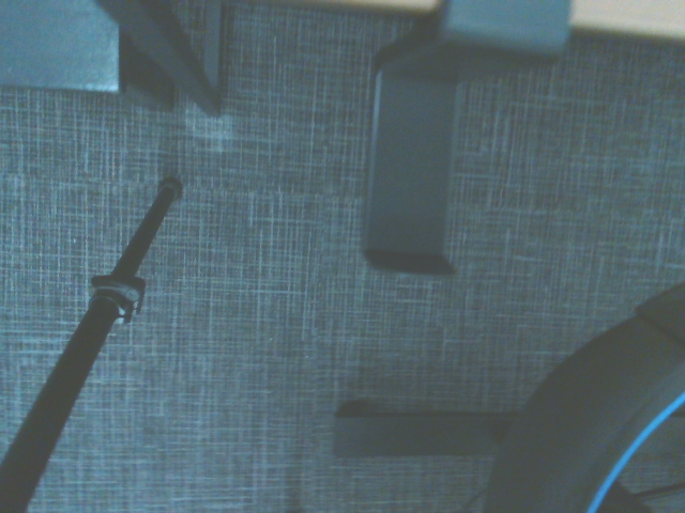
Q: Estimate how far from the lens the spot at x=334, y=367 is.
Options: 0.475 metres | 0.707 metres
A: 0.475 metres
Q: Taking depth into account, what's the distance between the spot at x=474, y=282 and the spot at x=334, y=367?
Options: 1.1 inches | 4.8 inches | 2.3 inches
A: 4.8 inches
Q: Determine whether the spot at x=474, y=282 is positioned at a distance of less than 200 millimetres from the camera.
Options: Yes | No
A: No
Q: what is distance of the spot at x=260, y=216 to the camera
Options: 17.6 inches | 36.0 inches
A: 17.6 inches
